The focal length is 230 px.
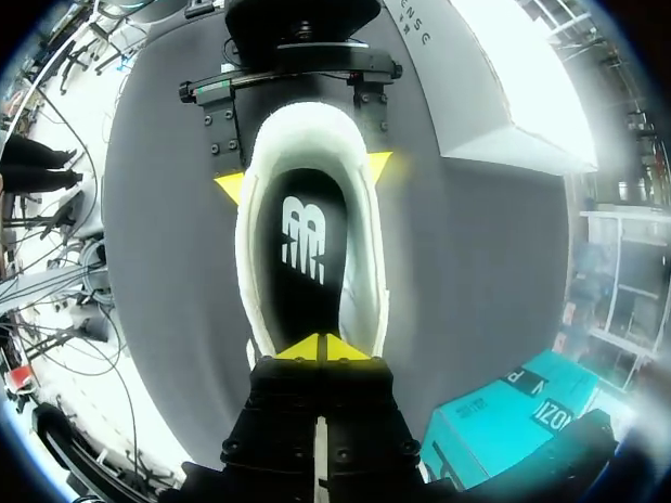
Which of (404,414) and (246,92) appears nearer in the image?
(246,92)

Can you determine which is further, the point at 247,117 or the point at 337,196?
the point at 247,117

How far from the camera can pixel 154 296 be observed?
7.04 inches

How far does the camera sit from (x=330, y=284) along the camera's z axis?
15.7 centimetres

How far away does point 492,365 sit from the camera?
0.244 metres

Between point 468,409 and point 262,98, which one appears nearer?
point 262,98

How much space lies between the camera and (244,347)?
0.195 metres

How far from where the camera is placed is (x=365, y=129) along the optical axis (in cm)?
13.8

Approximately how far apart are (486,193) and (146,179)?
1.207 feet

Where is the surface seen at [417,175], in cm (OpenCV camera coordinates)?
(7.9, -7.3, 20.1)

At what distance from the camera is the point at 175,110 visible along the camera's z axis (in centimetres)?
16.2

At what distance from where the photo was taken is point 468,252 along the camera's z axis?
217mm

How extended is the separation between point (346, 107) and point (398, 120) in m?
0.053

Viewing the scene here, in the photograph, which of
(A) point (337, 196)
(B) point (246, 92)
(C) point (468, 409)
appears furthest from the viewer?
(C) point (468, 409)

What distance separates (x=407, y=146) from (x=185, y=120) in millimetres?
223

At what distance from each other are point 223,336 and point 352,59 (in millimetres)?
250

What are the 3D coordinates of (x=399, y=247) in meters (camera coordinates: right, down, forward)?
(0.059, -0.004, 0.205)

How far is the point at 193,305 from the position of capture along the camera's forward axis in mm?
185

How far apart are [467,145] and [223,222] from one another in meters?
0.229

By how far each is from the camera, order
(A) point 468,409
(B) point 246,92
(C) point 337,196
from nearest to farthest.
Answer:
(C) point 337,196, (B) point 246,92, (A) point 468,409

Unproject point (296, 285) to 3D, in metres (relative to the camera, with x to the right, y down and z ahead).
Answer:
(-0.027, 0.023, 0.154)

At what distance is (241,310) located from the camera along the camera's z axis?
192 millimetres

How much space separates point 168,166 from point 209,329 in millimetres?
166
